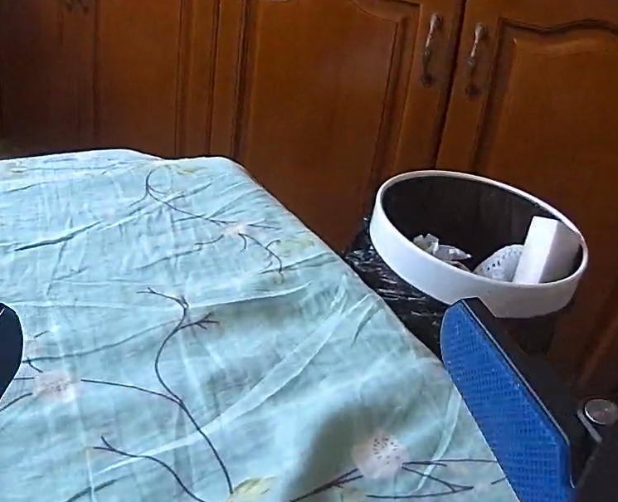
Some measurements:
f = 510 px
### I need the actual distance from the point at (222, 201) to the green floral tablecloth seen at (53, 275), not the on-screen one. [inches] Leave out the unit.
6.8

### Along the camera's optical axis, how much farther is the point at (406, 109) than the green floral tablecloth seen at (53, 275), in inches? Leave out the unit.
17.9

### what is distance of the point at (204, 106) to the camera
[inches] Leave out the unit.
38.8

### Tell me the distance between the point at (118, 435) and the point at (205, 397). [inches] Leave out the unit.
2.1

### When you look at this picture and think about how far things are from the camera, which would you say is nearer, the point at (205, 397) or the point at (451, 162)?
point at (205, 397)

